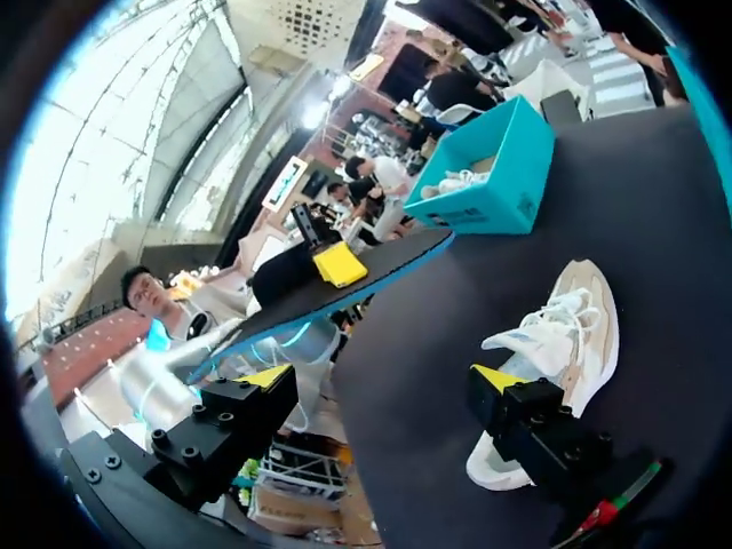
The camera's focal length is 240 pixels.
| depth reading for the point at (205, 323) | 29.4 inches. |
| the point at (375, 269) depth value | 6.1 inches. |
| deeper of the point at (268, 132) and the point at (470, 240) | The point at (268, 132). |
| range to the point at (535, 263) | 13.9 inches. |
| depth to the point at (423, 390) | 17.5 inches. |
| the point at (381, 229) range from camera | 95.1 inches. |
